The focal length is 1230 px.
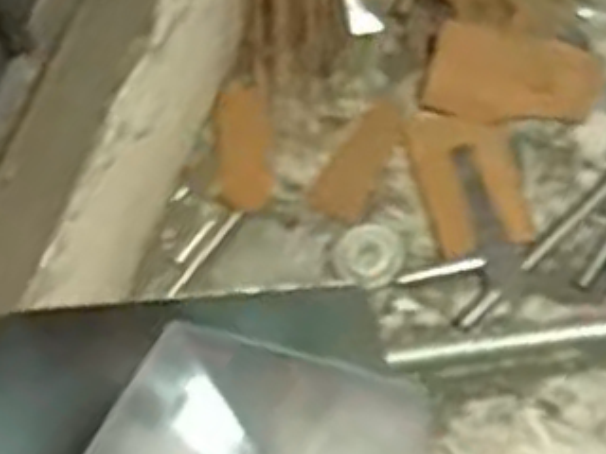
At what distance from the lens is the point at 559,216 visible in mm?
1072

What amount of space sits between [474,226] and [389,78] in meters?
0.175

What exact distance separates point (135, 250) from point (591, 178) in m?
0.403

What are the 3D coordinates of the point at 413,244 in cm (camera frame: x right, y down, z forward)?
(9.7, 1.6, 108.1)

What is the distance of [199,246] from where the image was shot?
109.1cm

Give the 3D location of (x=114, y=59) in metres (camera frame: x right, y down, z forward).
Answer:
(-0.146, -0.132, 1.002)

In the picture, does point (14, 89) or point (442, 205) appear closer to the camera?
point (14, 89)

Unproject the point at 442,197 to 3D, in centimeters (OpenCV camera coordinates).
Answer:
(12.3, -2.6, 109.2)

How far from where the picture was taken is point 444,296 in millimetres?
1059

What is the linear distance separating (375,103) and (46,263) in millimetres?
339

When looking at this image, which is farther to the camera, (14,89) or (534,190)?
(534,190)

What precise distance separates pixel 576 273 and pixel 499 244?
72 millimetres

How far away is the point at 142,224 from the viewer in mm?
1101

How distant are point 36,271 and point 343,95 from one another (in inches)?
13.52

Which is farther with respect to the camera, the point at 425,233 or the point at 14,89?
the point at 425,233

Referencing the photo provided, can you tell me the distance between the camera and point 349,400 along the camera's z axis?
3.403 feet

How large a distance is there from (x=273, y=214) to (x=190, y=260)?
81 mm

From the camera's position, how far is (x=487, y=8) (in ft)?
3.577

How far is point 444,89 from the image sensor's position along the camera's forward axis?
43.54 inches

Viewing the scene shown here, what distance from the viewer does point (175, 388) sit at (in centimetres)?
102.6

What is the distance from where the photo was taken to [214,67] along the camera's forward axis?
3.708ft
